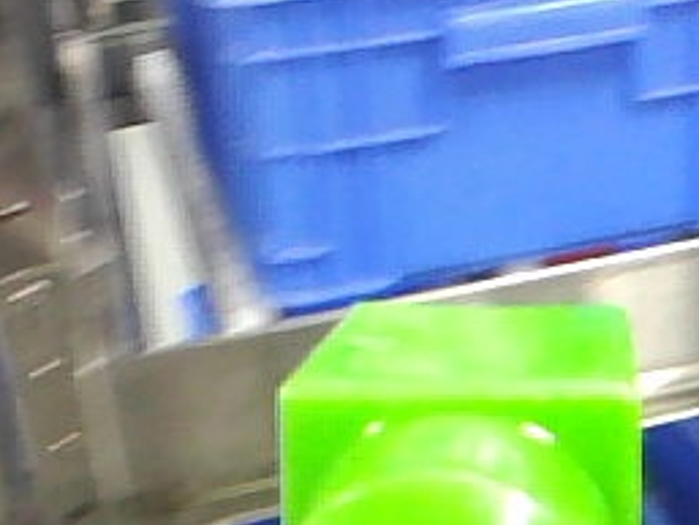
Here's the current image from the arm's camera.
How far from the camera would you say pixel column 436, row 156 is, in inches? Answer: 28.6
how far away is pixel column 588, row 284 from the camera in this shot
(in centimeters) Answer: 65.3
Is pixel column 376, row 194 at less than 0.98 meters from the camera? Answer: yes
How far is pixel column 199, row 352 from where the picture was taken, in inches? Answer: 27.0
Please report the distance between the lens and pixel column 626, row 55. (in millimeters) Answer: 724
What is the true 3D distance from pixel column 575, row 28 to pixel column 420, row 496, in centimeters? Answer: 63.9
